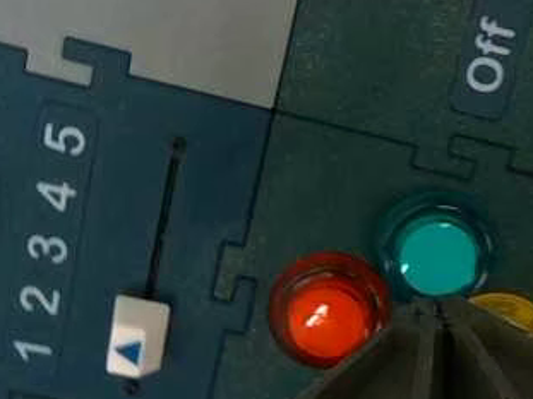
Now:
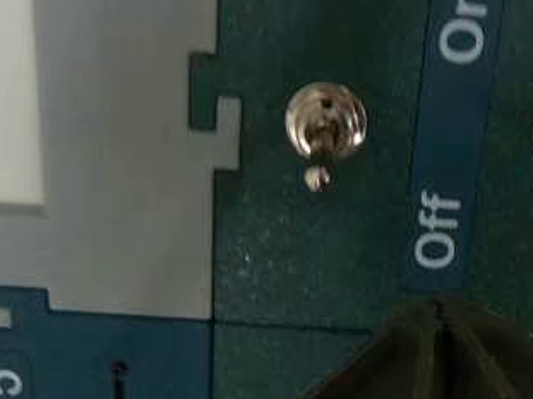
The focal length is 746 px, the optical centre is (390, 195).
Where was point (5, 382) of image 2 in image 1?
[70, 140]
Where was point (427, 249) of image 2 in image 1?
[479, 72]
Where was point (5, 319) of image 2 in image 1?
[86, 77]
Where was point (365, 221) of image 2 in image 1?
[429, 36]
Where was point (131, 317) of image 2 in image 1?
[200, 94]
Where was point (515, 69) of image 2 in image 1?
out of view
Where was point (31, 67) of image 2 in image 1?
out of view
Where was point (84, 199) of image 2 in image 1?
out of view
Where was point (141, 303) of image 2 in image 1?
[213, 82]
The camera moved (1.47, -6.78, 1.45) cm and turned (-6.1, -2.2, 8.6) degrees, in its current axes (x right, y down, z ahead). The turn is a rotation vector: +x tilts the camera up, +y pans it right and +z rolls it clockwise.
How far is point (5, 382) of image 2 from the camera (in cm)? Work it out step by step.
Same point in image 1: (70, 140)
Lens distortion: small
With the camera's turn undone = (70, 140) rotated by (6.1, 2.2, -8.6) degrees = (90, 107)
Disparity in y = 107 − 382 = -275 px
Pixels from centre = 107 − 195 = -88 px
Depth = (focal length × move down − pixels from centre × move ahead) / disparity = (746 × (-6.78) − (-88) × 1.45) / (-275) = (-5057.88 − (-127.6)) / (-275) = -4930.28 / (-275) = 17.9 cm
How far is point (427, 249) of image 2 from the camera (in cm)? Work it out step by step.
Same point in image 1: (479, 72)
Lens distortion: small
With the camera's turn undone = (479, 72) rotated by (6.1, 2.2, -8.6) degrees = (485, -27)
Disparity in y = -27 − 249 = -276 px
Pixels from centre = -27 − 195 = -222 px
Depth = (focal length × move down − pixels from centre × move ahead) / disparity = (746 × (-6.78) − (-222) × 1.45) / (-276) = (-5057.88 − (-321.9)) / (-276) = -4735.98 / (-276) = 17.2 cm
